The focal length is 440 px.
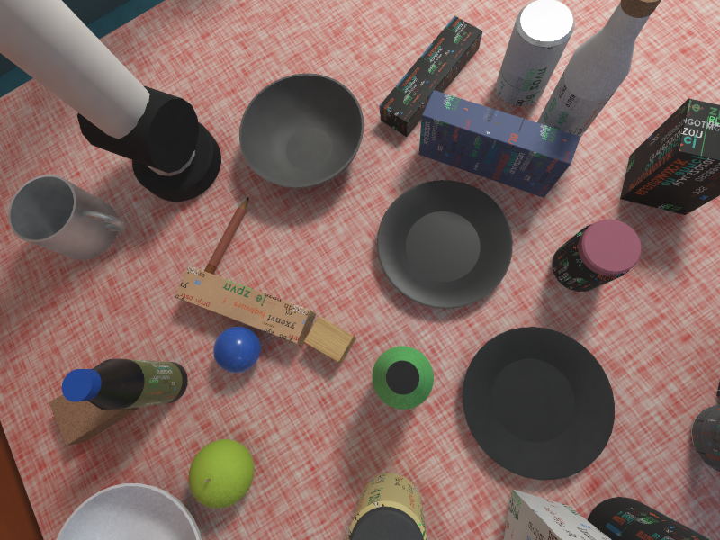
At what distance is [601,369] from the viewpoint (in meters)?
0.503

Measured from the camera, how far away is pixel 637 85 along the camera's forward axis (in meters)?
0.604

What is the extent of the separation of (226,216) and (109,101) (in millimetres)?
207

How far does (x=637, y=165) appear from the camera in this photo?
21.41 inches

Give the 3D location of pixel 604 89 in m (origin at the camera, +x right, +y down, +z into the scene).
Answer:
(0.259, -0.191, 0.462)

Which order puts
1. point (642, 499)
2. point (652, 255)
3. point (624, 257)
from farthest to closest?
1. point (652, 255)
2. point (642, 499)
3. point (624, 257)

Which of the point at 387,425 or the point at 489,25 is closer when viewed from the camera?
the point at 387,425

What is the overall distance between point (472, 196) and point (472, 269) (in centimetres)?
9.6

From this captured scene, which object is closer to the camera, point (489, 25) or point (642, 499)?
point (642, 499)

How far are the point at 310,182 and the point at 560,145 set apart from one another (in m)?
0.313

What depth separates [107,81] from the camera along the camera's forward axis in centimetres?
43.3

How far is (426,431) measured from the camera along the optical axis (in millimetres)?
525

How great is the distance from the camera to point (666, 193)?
0.525 metres

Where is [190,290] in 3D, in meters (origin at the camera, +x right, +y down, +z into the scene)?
(-0.216, 0.026, 0.555)

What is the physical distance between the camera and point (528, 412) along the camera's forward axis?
516 millimetres

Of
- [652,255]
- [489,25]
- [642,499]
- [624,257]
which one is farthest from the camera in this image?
[489,25]

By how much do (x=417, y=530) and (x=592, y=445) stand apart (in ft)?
0.793

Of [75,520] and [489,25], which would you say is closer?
[75,520]

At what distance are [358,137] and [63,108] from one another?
484mm

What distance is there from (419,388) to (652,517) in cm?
25.6

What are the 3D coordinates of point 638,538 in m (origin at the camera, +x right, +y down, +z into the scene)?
(0.254, 0.245, 0.398)

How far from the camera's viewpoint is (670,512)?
1.581 ft

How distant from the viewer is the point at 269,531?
51.6 cm
